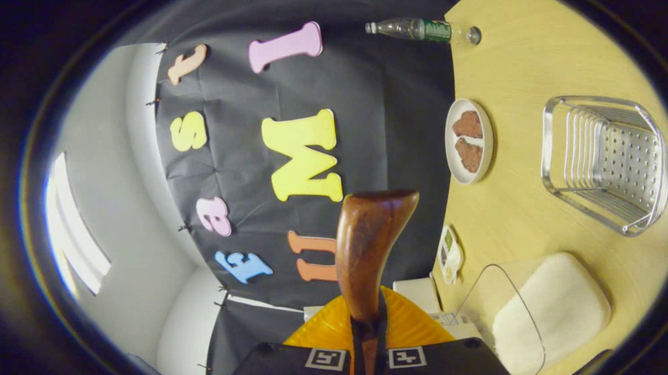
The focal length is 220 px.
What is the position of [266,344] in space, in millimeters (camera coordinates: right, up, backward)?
(-34, -76, -66)

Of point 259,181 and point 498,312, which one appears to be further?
point 259,181

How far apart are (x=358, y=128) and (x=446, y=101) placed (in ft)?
0.954

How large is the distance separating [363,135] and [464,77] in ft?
1.178

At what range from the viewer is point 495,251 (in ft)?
0.968

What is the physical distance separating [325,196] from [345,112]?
0.349 meters

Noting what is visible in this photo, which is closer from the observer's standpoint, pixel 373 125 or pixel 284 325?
pixel 373 125

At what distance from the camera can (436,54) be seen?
1.530 feet

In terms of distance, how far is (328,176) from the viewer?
74.8cm

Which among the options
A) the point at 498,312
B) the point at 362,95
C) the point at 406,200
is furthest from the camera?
the point at 362,95

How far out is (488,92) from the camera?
0.286m

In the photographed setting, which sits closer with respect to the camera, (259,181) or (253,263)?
(259,181)

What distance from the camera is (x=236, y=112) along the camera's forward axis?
28.39 inches

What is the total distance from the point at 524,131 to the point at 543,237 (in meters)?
0.177

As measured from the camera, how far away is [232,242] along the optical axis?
0.934m

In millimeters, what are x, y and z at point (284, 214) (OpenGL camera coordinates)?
(-202, -122, -845)

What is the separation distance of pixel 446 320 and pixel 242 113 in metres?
0.938

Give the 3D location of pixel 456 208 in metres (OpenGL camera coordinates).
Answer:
(0.341, -0.064, -0.520)

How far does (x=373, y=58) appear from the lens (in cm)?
52.0

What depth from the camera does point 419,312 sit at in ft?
0.303

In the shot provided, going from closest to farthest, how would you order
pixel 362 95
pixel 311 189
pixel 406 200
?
pixel 406 200 → pixel 362 95 → pixel 311 189

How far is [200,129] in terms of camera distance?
0.787 metres

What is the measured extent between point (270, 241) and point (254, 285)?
0.359 m
